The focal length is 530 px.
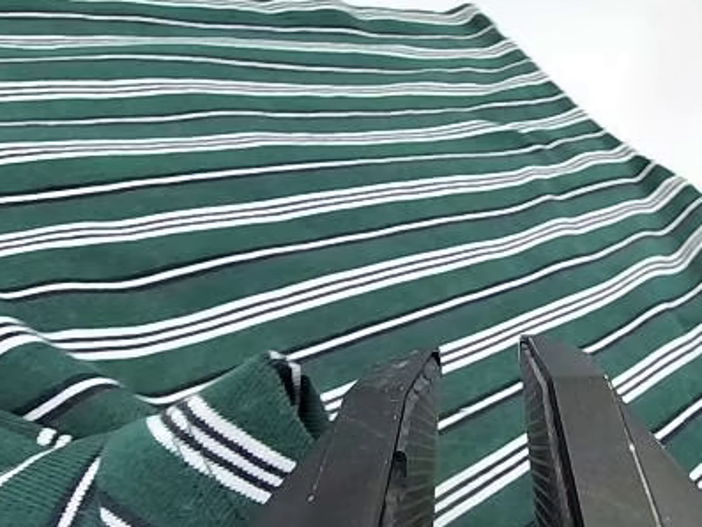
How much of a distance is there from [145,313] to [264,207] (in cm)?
6.9

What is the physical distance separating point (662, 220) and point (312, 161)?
0.204 m

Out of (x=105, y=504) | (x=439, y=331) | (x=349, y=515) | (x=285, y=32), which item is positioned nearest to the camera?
(x=349, y=515)

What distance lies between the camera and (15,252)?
0.190m

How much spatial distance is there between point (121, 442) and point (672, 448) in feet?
0.594

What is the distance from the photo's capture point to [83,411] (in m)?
0.142

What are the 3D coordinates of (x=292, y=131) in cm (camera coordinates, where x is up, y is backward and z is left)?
(6.3, -28.0, 2.7)

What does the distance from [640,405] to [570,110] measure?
255 millimetres

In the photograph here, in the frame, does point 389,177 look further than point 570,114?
No

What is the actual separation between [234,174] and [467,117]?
163 millimetres

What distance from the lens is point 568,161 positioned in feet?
1.074

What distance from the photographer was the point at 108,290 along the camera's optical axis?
0.186 metres

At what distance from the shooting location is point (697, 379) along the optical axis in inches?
8.11

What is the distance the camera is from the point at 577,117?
375 mm

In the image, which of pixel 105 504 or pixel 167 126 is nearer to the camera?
pixel 105 504

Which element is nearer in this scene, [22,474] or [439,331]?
[22,474]

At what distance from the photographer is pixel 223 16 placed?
0.353m

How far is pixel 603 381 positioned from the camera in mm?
71

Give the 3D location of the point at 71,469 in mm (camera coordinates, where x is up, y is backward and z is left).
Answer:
(-44, -120, 58)

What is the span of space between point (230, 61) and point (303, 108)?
1.97 inches

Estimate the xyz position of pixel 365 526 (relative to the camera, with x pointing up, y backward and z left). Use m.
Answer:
(-0.029, -0.056, -0.001)

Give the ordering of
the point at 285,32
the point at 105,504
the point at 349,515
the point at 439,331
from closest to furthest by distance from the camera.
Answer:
the point at 349,515 < the point at 105,504 < the point at 439,331 < the point at 285,32

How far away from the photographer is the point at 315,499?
2.37 inches
